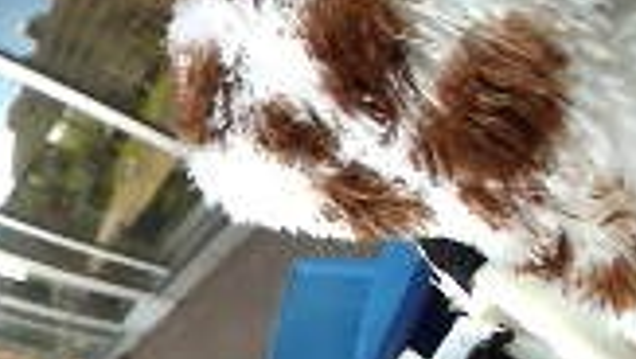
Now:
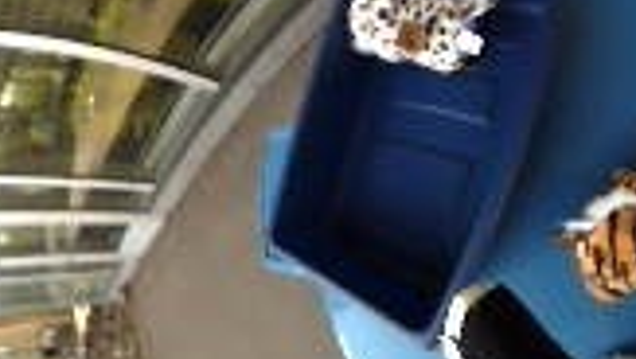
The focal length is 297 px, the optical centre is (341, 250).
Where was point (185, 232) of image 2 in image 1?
[191, 325]
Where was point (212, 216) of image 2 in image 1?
[223, 317]
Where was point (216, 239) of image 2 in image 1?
[223, 344]
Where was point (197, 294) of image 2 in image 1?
out of view
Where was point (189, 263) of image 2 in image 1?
out of view
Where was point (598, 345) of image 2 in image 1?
out of view
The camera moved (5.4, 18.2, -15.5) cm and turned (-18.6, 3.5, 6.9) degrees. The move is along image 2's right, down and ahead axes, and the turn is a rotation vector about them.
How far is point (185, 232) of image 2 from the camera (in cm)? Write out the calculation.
Match in image 1: (191, 325)
Lens distortion: too large to triangulate
Depth by eye ≈ 236.7 cm
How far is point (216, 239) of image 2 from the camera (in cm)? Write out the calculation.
Match in image 1: (223, 344)
Lens distortion: too large to triangulate
Depth by eye ≈ 205.4 cm
